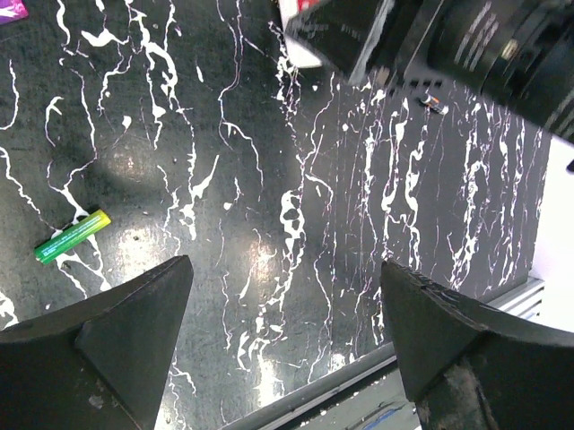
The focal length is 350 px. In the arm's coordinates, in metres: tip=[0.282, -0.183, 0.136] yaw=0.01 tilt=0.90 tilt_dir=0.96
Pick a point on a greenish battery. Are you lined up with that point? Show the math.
Greenish battery: pixel (47, 253)
Where the gripper would land if lowered vertically: (181, 218)
Gap right in the image ≈ -0.082 m
Gap up in the image ≈ -0.011 m
Image right, in the arm's axes = (cos(yaw), sin(yaw)) = (cos(0.01), sin(0.01)) = (1.000, 0.010)
Image up, in the arm's axes = (-sin(yaw), cos(yaw)) = (-0.010, 1.000)
Move = gap right × image right + gap up × image up = -0.082 × (1.000, 0.010) + (-0.011) × (-0.010, 1.000) = (-0.082, -0.012) m
New position = tip + move = (0.282, -0.183) + (-0.082, -0.012) = (0.200, -0.195) m
Length of the move = √((-0.082)² + (-0.012)²) = 0.083 m
Lined up (within 0.02 m)? 0.083 ≥ 0.02, so no
